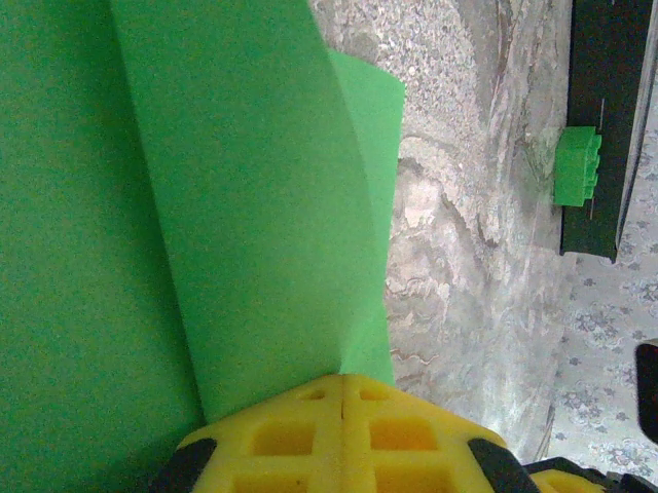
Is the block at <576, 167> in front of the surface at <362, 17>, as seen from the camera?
No.

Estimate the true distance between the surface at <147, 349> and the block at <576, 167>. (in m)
0.303

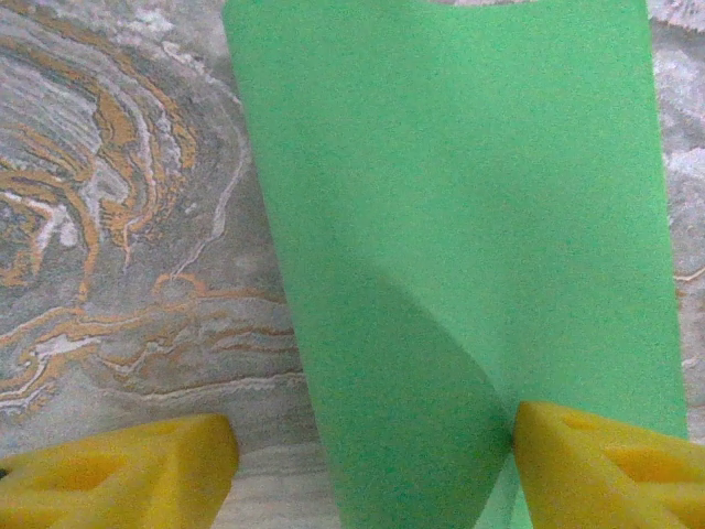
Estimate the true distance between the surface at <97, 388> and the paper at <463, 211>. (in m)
0.082

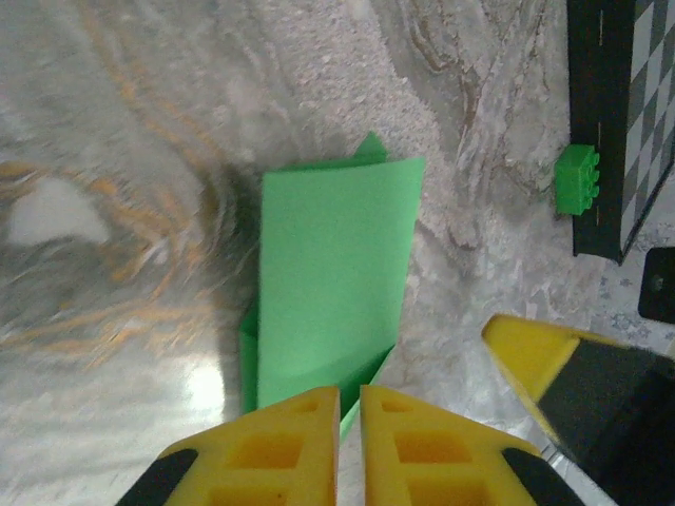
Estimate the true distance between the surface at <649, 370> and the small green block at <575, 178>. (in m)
0.191

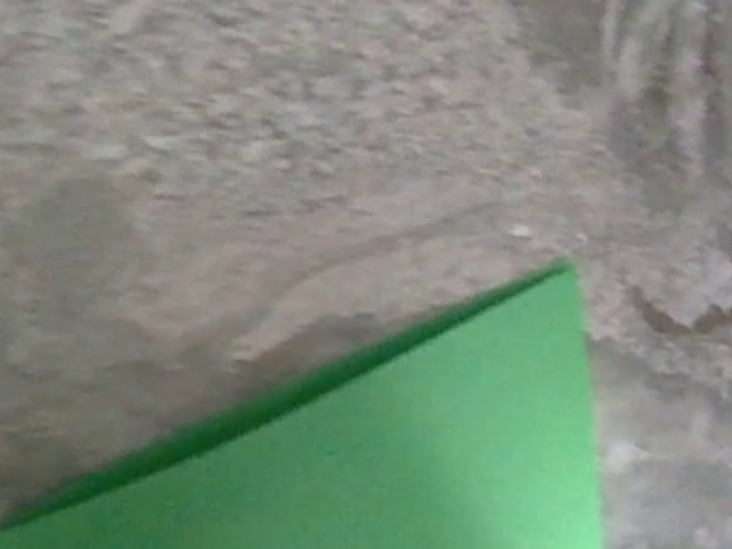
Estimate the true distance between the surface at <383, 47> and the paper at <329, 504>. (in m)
0.059

